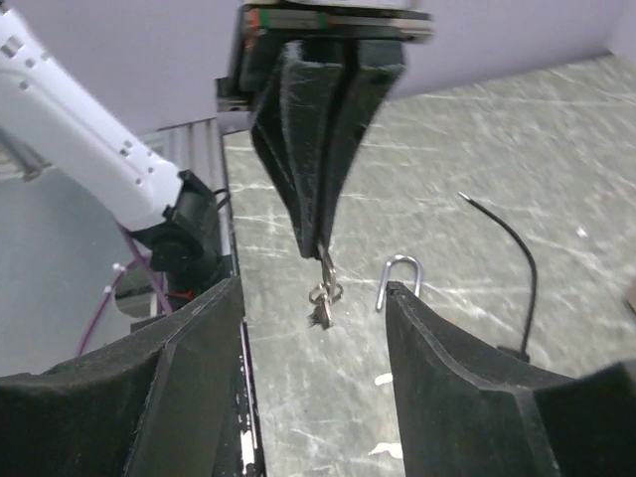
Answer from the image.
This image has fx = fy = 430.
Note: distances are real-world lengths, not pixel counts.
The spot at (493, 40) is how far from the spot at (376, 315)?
That's roughly 0.523 metres.
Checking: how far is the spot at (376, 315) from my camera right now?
0.499 metres from the camera.
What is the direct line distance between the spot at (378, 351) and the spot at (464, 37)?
Somewhere around 0.532 metres.
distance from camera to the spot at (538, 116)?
0.664 metres, roughly.
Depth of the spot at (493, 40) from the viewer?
Approximately 0.710 metres.
